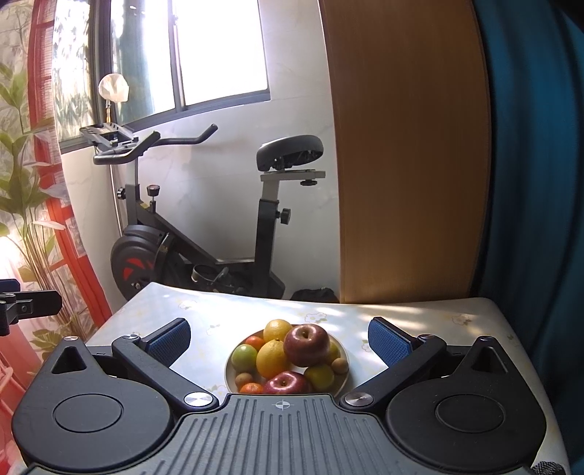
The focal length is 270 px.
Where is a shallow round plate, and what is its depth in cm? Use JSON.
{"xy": [339, 382], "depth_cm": 35.9}
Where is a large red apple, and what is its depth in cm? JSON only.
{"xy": [306, 345], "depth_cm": 35.5}
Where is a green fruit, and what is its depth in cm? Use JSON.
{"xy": [244, 357], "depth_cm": 40.5}
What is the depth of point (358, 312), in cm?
53.8
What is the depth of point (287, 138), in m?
0.670
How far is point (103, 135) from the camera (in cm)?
85.8
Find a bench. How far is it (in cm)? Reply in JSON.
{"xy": [437, 318], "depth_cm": 47.4}
